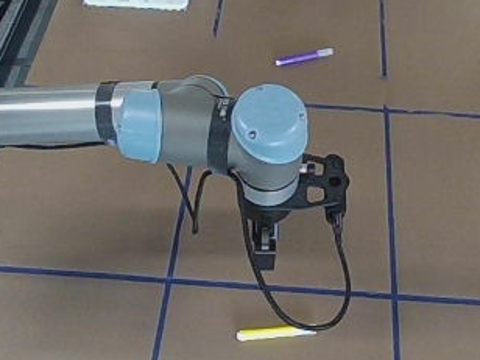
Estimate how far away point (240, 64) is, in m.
1.31
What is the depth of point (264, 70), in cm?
130.2
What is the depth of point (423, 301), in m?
1.00
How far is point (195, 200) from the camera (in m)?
1.11
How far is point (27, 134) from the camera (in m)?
0.72
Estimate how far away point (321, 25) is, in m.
1.39
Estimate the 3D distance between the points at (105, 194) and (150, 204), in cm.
9.4
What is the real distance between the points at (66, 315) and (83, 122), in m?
0.45
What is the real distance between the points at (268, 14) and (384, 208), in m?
0.57
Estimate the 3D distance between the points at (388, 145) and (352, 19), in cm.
36.9
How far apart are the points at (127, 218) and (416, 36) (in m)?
0.78
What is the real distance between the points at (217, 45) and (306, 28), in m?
0.22
